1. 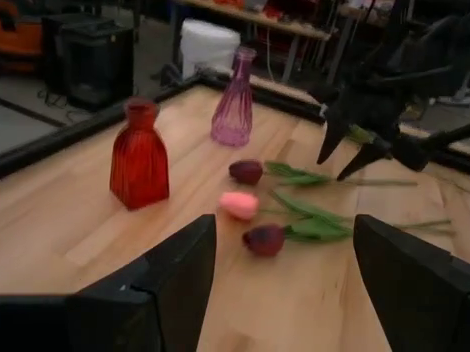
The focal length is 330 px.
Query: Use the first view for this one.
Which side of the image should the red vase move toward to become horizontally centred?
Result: Right
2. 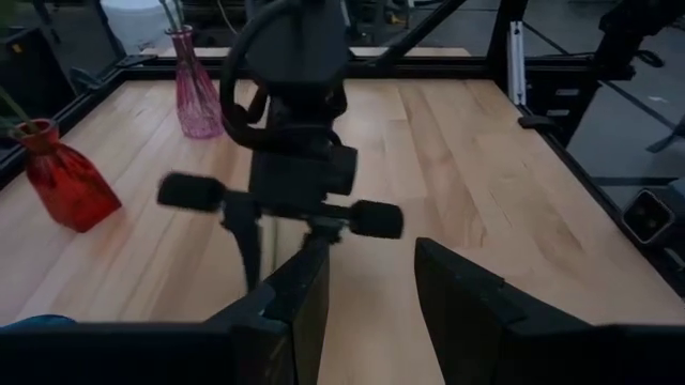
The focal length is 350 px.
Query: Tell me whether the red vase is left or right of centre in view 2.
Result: Left
